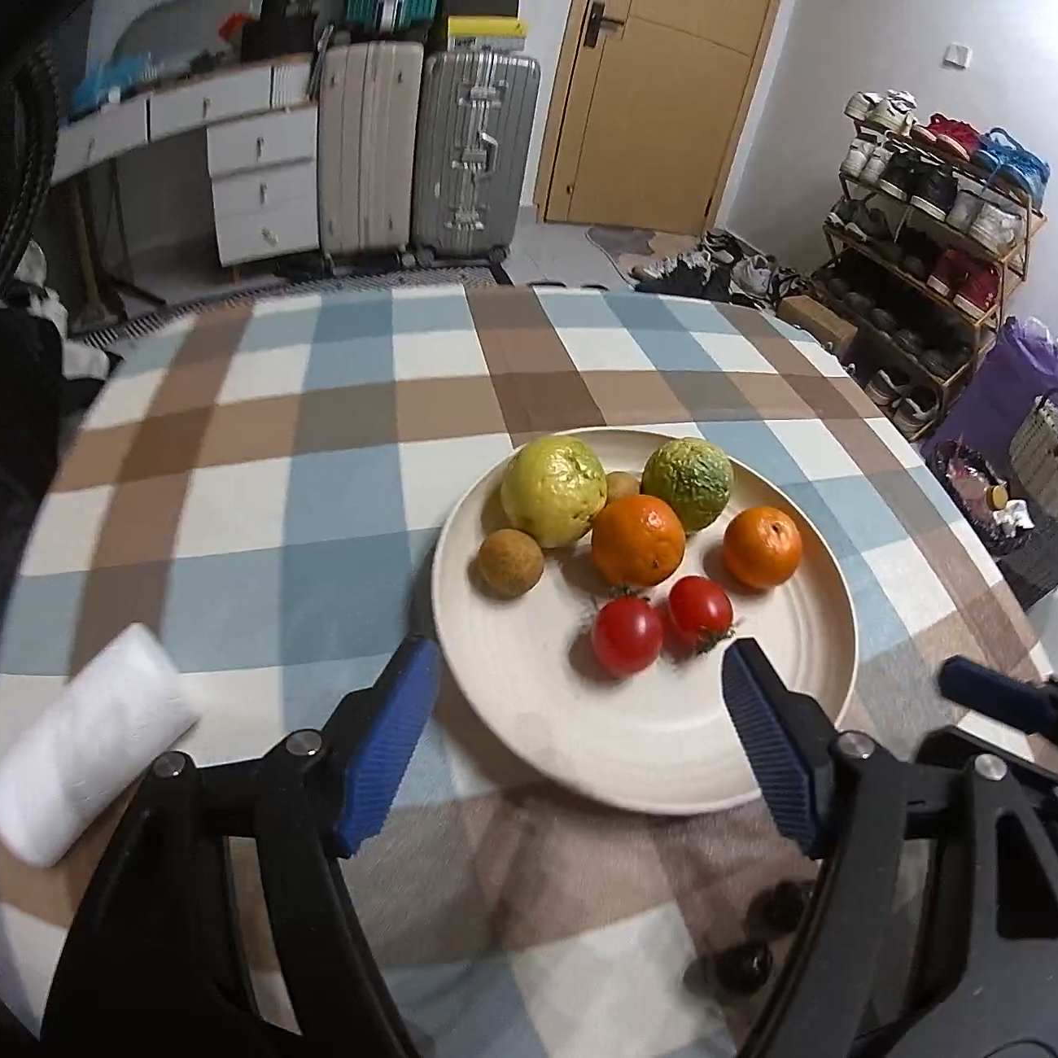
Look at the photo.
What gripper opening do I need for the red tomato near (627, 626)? 0.029 m.
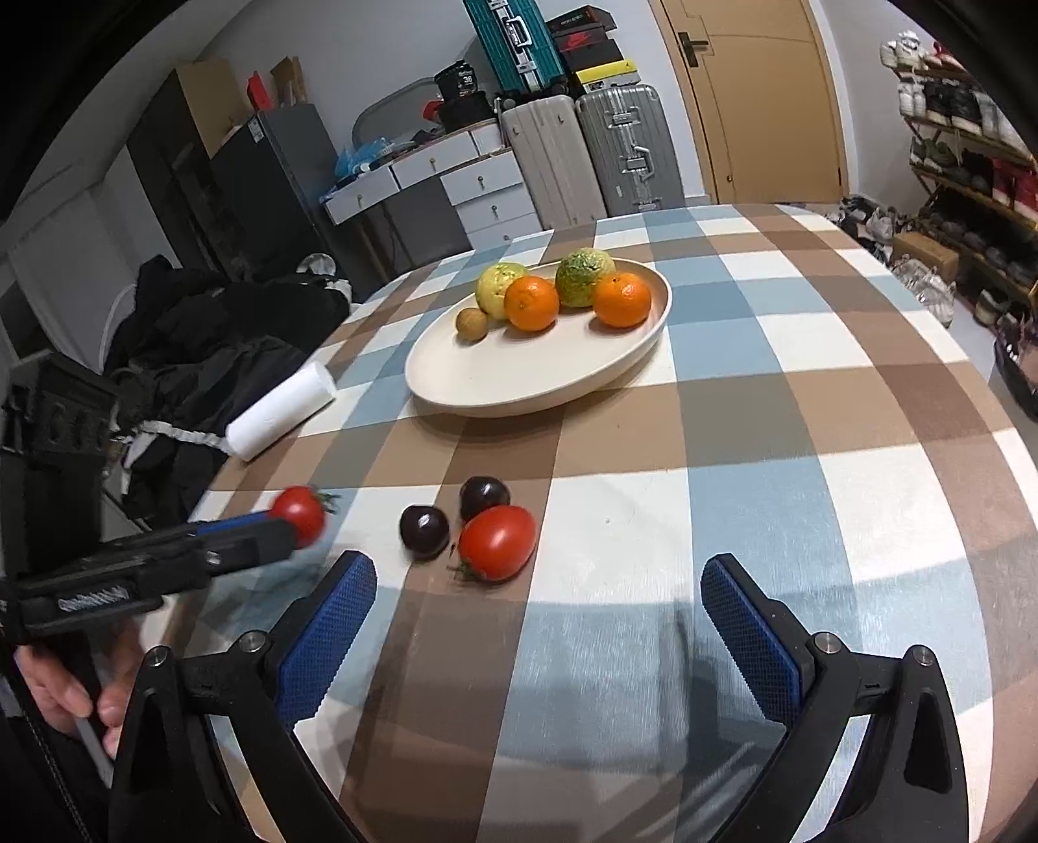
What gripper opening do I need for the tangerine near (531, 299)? 0.040 m.
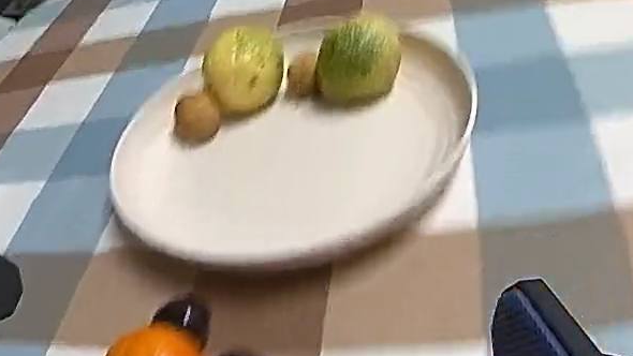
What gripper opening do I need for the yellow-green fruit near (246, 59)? 0.046 m.
